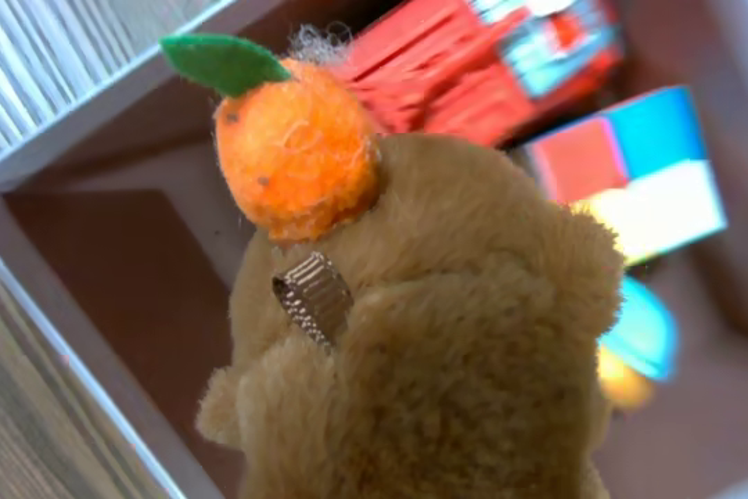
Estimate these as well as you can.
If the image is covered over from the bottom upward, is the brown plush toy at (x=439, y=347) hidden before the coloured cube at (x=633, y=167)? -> yes
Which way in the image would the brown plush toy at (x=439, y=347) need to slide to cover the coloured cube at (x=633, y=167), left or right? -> right
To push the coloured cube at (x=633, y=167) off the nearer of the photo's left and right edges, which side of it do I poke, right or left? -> left
